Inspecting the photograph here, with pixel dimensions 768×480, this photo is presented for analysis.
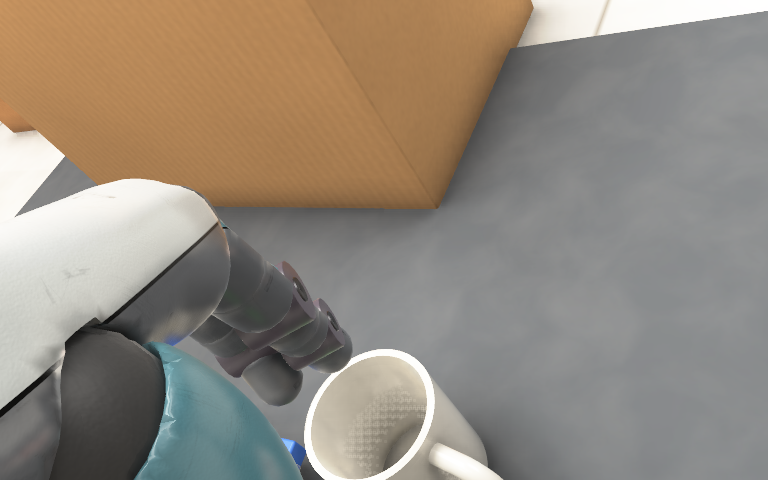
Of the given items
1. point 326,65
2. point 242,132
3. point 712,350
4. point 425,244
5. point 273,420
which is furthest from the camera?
point 242,132

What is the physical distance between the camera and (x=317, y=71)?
0.464 meters

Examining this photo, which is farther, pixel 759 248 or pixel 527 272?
pixel 527 272

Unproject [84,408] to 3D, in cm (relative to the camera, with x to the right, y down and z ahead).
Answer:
(-3.9, 2.2, 8.5)

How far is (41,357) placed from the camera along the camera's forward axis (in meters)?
0.084

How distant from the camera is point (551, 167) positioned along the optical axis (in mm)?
516

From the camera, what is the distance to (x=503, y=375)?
421 millimetres

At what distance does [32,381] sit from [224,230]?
89 mm

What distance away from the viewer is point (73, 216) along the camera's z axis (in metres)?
0.110

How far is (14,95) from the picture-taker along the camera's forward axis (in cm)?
68.9

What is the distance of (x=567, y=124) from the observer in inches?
21.18

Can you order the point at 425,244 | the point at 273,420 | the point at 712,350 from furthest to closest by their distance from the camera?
the point at 425,244, the point at 273,420, the point at 712,350

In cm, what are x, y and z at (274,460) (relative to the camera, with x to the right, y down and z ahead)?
(-1.7, 3.5, 10.4)

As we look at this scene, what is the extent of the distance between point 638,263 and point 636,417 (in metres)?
0.106

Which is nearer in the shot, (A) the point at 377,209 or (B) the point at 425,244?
(B) the point at 425,244

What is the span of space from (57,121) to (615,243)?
579 mm

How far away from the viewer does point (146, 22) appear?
49.6 centimetres

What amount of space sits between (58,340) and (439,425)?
261 millimetres

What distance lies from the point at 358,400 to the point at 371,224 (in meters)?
0.221

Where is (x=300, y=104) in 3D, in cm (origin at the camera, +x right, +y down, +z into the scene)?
(-6.4, -10.4, 50.4)

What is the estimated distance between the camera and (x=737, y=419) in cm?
34.1

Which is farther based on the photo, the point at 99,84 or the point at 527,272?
the point at 99,84

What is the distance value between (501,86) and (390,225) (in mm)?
174
